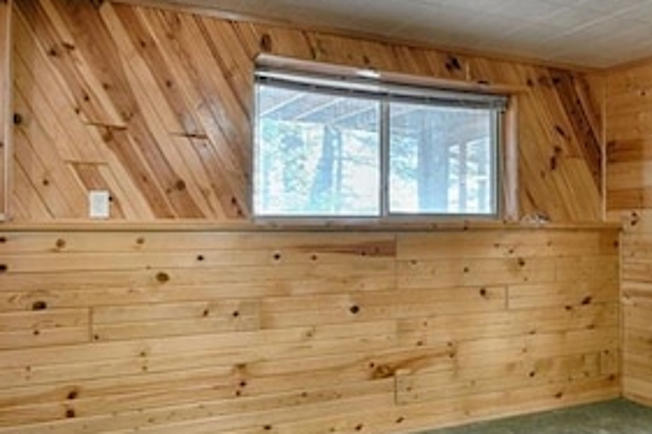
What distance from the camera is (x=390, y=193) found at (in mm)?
3985

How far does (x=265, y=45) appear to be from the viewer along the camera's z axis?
358cm

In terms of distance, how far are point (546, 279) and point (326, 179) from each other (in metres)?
1.69

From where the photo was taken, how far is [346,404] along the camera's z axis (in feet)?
12.1

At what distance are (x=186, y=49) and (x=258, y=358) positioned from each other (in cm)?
168

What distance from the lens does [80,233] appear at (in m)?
3.16

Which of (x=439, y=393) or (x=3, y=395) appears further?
(x=439, y=393)

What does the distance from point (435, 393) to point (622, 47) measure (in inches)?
98.4

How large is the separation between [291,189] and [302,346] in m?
0.90

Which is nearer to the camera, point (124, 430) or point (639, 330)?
point (124, 430)

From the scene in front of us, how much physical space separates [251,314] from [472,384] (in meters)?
1.53

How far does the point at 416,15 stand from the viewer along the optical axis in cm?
343

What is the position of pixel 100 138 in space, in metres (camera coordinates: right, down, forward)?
(-1.09, -0.39, 3.28)

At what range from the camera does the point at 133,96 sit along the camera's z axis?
3.34 meters

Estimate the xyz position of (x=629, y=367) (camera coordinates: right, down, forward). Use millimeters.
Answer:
(2188, 1079, 4333)

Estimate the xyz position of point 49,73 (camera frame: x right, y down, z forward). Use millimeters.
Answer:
(-1294, -687, 3200)

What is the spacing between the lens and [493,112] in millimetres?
4307

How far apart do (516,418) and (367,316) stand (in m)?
1.24

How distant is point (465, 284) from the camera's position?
4.00 m

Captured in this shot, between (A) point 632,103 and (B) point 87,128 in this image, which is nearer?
(B) point 87,128

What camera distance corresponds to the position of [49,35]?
3211 millimetres
